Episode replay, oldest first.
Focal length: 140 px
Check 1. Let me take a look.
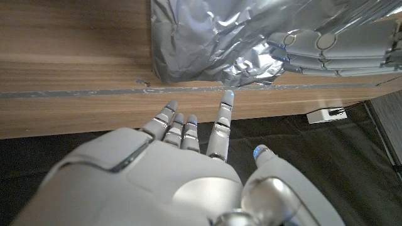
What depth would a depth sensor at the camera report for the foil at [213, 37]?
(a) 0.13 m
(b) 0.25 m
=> (a) 0.13 m
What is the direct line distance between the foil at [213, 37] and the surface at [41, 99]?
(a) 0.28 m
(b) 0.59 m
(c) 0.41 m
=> (a) 0.28 m
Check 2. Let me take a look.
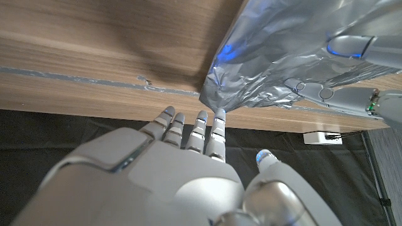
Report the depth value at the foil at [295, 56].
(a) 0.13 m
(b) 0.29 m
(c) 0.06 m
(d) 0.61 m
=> (a) 0.13 m
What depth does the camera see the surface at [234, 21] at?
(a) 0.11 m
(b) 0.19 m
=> (a) 0.11 m
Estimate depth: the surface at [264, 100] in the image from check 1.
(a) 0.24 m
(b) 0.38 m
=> (b) 0.38 m
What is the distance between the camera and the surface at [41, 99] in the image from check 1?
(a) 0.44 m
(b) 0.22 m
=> (b) 0.22 m
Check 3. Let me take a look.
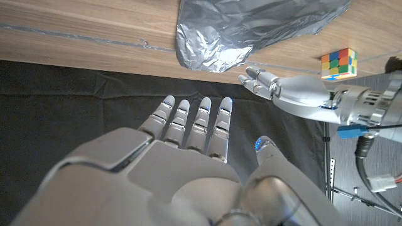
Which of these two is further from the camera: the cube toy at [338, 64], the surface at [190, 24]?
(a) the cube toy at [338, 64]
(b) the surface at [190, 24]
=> (a) the cube toy at [338, 64]
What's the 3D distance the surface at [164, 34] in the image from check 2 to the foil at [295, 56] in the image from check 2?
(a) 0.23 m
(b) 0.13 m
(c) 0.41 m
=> (b) 0.13 m
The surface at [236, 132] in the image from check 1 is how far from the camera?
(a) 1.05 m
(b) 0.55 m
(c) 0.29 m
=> (b) 0.55 m
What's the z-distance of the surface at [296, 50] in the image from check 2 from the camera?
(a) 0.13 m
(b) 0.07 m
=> (a) 0.13 m
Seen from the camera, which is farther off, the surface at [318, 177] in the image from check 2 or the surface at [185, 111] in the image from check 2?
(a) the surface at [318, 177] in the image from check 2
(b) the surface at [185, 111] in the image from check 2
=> (a) the surface at [318, 177] in the image from check 2
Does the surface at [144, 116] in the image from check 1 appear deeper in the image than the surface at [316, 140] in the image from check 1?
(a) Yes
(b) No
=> (b) No
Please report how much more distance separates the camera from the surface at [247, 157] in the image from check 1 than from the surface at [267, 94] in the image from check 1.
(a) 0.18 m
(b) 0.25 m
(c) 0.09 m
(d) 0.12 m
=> (a) 0.18 m
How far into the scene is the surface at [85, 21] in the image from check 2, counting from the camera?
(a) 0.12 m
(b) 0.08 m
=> (a) 0.12 m
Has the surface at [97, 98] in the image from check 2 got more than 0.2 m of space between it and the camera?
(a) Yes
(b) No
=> (a) Yes
